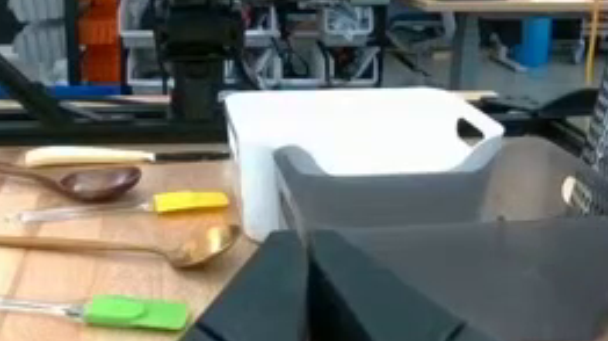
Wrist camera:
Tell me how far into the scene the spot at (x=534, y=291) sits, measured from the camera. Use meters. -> 0.429 m
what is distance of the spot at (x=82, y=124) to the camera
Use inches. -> 26.1 in
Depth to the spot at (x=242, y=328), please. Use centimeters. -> 7.4 cm
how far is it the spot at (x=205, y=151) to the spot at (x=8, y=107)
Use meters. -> 0.220 m
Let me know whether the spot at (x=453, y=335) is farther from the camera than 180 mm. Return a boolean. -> false
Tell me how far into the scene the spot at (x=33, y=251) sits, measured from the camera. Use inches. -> 17.8 in
